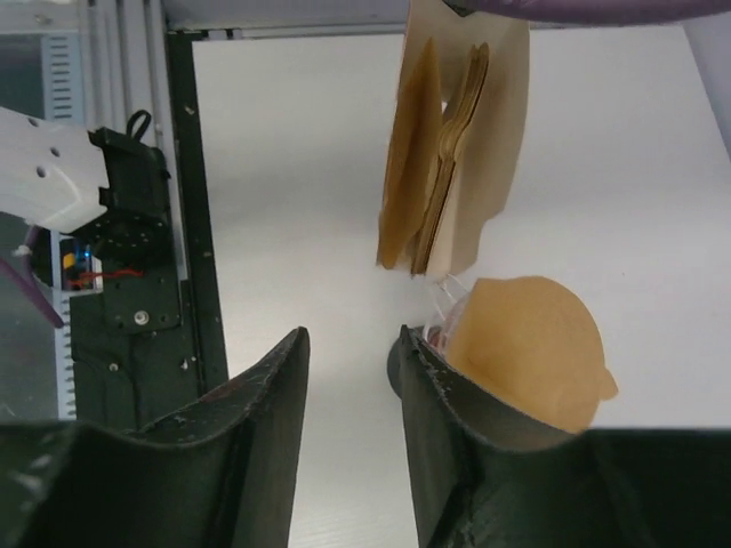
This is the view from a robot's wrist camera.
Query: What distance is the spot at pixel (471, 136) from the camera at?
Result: 10.0 inches
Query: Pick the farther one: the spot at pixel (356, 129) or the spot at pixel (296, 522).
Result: The spot at pixel (356, 129)
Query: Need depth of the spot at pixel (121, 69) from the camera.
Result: 19.9 inches
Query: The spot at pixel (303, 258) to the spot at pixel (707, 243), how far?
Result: 20.7 inches
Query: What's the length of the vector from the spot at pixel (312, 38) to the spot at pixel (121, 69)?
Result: 8.9 inches
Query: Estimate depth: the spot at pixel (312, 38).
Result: 21.9 inches
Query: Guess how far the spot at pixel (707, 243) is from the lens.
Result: 22.9 inches
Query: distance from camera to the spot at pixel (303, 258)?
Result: 19.4 inches
